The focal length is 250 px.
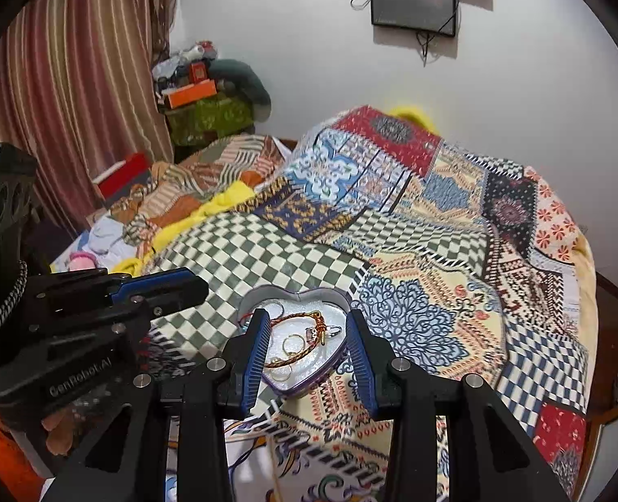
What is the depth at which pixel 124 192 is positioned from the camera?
84.5 centimetres

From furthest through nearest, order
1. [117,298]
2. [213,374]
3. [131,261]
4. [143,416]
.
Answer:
[131,261] → [117,298] → [213,374] → [143,416]

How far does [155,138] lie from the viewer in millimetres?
1364

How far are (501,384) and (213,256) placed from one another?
32.7 cm

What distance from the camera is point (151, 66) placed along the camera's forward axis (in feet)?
3.616

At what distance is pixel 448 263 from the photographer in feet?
0.900

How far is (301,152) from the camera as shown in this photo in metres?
0.462

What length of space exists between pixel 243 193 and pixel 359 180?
0.824 ft

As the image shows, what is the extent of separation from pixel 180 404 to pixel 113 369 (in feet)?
0.113

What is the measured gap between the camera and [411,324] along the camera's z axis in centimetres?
21.9

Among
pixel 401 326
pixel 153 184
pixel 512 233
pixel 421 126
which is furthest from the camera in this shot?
pixel 421 126

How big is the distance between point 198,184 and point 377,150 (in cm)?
65.3

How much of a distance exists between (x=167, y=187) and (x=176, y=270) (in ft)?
2.513

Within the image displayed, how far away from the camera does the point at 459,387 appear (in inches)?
2.53

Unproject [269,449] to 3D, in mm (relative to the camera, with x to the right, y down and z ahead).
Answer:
(-28, 142, 136)

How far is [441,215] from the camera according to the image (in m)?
0.414

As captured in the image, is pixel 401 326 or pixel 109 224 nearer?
pixel 401 326

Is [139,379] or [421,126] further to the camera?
[421,126]

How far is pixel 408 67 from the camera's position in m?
0.910

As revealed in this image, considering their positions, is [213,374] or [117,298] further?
[117,298]

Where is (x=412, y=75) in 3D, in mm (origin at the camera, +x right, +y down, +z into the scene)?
(509, -859, 928)

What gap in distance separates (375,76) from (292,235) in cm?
118.8

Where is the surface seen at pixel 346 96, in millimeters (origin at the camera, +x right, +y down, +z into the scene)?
(210, -852, 1190)
